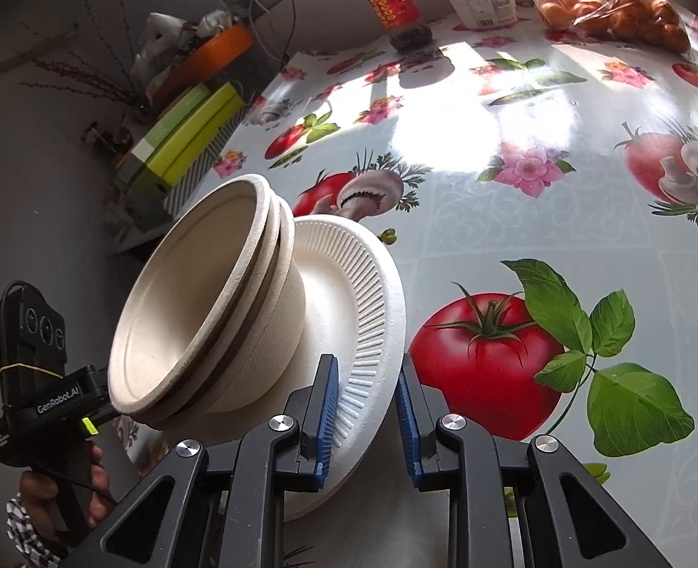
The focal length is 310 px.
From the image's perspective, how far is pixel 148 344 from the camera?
6.48 inches

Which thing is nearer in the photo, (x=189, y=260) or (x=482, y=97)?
(x=189, y=260)

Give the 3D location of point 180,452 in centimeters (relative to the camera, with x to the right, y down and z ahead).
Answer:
(-4.5, 4.4, 6.4)

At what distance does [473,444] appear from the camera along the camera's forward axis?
0.216 ft

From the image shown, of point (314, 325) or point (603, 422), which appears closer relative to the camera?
point (603, 422)

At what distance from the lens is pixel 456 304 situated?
133mm

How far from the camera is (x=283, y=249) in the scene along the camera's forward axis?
0.383ft

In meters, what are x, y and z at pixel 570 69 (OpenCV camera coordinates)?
(0.193, -0.190, 0.168)

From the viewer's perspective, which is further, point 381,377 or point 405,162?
point 405,162

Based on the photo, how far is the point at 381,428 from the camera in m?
0.12

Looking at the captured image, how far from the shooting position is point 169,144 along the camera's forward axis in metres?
0.46

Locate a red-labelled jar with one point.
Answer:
(392, 3)

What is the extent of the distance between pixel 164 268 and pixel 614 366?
0.25m

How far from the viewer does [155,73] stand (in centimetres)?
53.2

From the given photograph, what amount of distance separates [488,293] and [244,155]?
406mm

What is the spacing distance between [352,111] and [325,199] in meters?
0.15

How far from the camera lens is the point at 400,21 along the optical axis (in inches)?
12.28

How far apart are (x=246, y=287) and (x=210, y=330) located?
0.02 m
